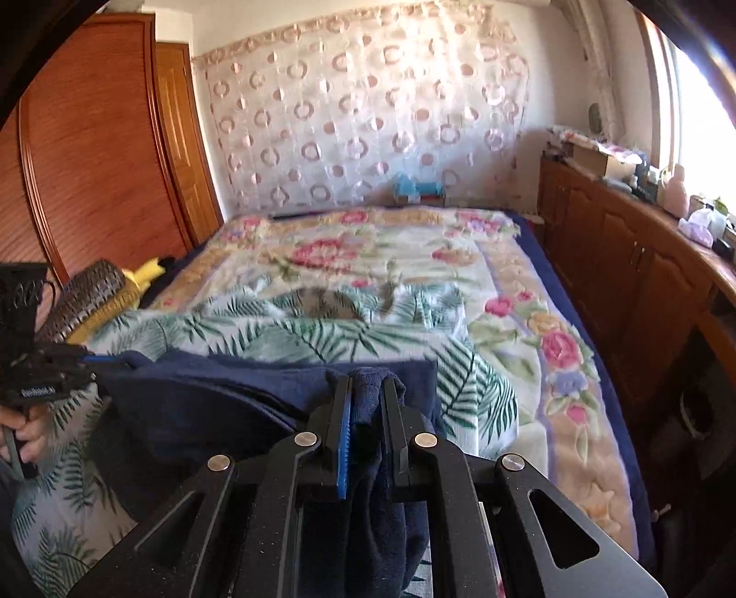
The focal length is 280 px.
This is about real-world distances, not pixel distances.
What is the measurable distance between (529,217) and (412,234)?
105.0 centimetres

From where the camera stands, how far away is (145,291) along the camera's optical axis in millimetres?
781

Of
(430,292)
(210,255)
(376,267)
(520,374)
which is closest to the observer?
(520,374)

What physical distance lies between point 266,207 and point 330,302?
5.419 ft

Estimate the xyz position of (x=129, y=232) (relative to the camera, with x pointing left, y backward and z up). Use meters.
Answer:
(0.938, -0.804, 0.322)

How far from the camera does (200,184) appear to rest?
64.94 inches

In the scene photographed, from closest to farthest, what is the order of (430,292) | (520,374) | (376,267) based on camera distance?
(520,374) < (430,292) < (376,267)

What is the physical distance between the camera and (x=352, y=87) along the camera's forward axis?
4.382ft

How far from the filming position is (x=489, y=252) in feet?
2.85

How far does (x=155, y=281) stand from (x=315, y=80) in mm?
1492

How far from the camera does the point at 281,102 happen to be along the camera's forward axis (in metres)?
1.43

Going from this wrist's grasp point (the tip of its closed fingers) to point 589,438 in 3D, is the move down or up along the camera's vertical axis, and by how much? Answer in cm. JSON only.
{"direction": "down", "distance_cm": 17.5}

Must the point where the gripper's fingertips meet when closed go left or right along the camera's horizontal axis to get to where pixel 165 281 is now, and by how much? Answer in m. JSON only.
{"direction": "left", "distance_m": 0.730}

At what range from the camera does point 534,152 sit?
133.8 centimetres

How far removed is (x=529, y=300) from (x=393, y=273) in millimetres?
381

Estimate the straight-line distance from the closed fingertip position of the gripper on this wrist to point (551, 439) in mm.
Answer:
415

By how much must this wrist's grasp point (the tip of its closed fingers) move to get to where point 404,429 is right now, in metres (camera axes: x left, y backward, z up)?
(-0.011, 0.047, 0.001)

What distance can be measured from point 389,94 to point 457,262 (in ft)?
4.17

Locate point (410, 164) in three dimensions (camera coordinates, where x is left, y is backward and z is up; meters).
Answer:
(-0.274, -1.614, 0.940)

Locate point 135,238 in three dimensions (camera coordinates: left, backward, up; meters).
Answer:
(0.929, -0.841, 0.307)

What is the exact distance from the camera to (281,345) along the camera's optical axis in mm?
245

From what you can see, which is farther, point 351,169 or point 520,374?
point 351,169

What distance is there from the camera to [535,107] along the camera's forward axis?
1153mm

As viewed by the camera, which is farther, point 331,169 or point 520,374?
point 331,169

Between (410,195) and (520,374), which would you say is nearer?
(520,374)

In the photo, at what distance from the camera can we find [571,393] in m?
0.42

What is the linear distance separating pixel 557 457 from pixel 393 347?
0.35 metres
